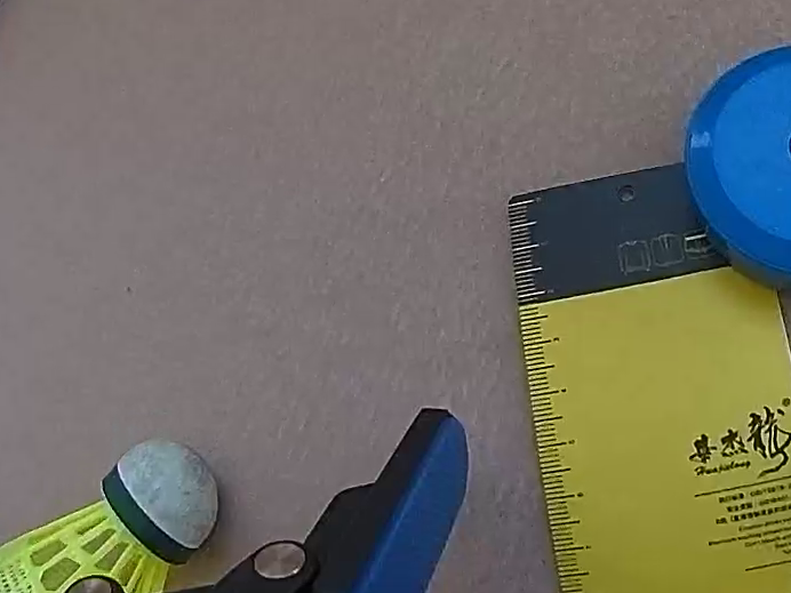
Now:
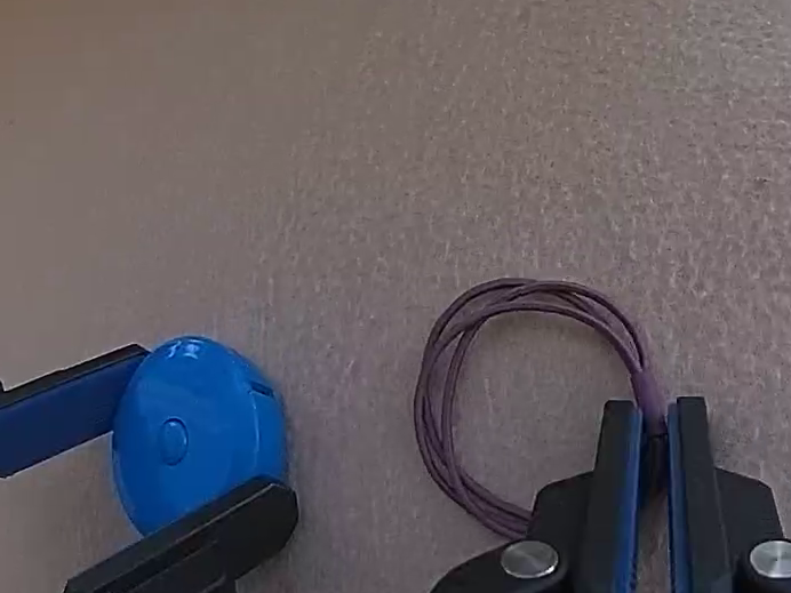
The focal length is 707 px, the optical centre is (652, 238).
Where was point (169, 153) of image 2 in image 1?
out of view
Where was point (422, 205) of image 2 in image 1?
out of view
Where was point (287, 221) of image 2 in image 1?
out of view
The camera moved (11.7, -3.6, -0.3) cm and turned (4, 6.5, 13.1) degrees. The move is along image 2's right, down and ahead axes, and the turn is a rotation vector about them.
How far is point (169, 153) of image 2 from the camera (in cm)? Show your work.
Same point in image 1: out of view, so can't triangulate
Depth by eye ≈ 17.5 cm
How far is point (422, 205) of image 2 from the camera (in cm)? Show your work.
Same point in image 1: out of view, so can't triangulate
Depth by eye ≈ 15.4 cm
